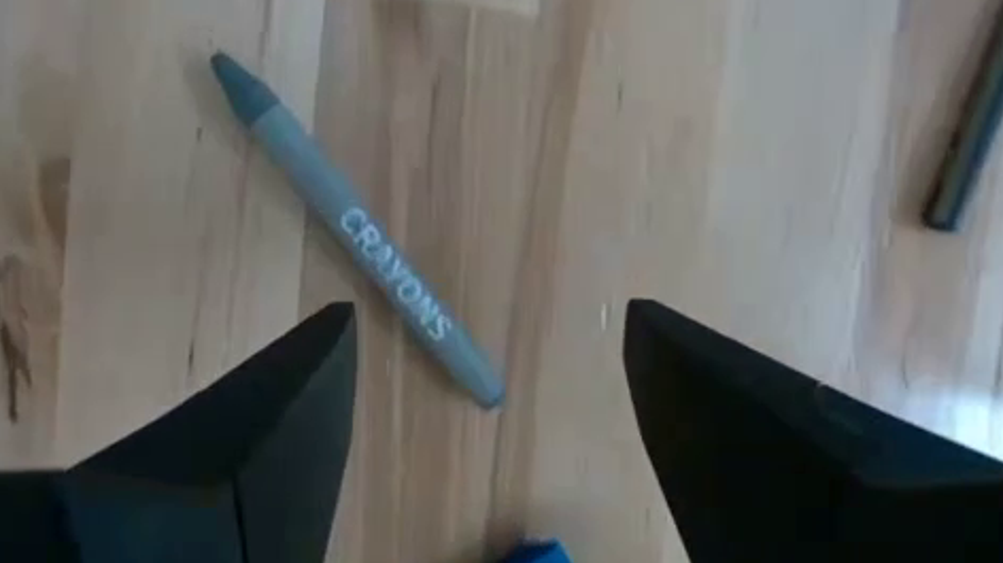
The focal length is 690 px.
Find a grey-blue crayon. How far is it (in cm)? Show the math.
Location: (324, 188)
Opposite edges: (216, 53), (498, 404)
Size in pixels = sqrt((498 - 216)^2 + (404 - 53)^2) = 450 px
Real size: about 9.0 cm
Depth = focal length * real size / size in pixels = 690 * 9.0 / 450 = 13.8 cm
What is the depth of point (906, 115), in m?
0.16
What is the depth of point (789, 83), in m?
0.15
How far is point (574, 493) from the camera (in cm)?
15.2
